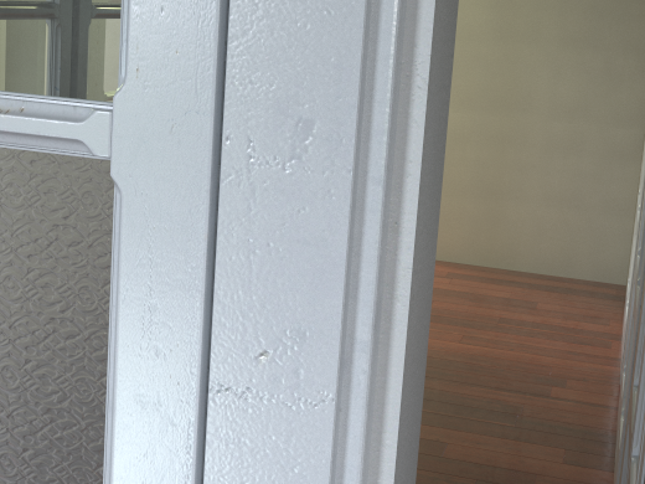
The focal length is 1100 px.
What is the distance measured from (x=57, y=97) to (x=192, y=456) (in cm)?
28

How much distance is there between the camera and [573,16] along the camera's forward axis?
22.3 ft

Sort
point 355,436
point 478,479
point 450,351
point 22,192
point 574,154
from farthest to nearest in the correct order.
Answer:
point 574,154 → point 450,351 → point 478,479 → point 22,192 → point 355,436

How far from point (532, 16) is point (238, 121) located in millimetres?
6410

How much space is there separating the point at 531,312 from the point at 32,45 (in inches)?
223

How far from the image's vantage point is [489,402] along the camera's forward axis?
4.82 meters

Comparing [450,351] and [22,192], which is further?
[450,351]

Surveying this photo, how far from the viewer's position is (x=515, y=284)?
22.5ft

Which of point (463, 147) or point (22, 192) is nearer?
point (22, 192)

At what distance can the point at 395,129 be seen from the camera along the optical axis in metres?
0.74

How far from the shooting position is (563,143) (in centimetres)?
696

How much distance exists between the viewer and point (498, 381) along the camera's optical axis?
5.10m

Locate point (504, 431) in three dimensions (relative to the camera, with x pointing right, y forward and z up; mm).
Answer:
(741, 4521, -768)

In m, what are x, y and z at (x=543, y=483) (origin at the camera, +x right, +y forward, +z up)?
(0.81, 4.06, -0.88)

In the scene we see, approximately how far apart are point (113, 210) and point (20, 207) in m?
0.08

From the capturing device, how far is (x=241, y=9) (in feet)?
2.37

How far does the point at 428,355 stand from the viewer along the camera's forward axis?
5392mm

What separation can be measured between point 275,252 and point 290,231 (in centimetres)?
2

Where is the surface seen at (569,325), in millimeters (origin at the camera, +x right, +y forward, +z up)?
(1360, 6060, -457)

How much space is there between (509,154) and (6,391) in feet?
21.0

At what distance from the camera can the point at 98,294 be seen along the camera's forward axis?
0.83 meters

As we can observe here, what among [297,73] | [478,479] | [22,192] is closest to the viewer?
[297,73]

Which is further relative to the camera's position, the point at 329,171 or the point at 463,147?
the point at 463,147
